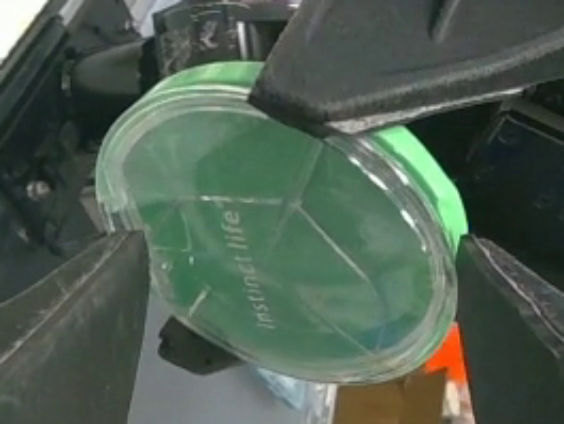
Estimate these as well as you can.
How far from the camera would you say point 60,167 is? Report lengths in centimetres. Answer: 50.8cm.
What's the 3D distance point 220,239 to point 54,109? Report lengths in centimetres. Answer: 37.1cm.
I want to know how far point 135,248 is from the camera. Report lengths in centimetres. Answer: 14.0cm.
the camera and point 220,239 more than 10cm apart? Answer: Yes.
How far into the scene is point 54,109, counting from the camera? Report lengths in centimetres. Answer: 50.3cm.
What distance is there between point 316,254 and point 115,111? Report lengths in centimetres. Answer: 37.5cm.
